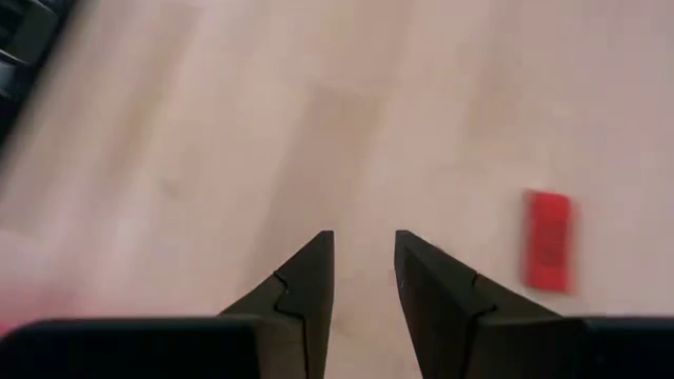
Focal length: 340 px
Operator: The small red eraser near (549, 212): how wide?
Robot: I'd say 2.0 cm.
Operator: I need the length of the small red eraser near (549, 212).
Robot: 4.8 cm, roughly.
